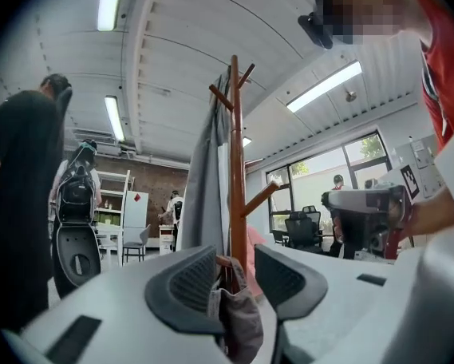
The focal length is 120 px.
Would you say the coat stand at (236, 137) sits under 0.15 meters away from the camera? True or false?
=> False.
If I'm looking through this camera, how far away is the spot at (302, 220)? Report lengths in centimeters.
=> I'd estimate 205.7 centimeters.
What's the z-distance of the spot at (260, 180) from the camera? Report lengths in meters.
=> I'd say 4.309 meters.
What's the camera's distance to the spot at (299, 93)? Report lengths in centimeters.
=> 157.2 centimeters.
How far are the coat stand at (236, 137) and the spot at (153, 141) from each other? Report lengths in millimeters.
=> Best guess: 3463 millimeters.
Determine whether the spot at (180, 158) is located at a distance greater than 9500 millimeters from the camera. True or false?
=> False.
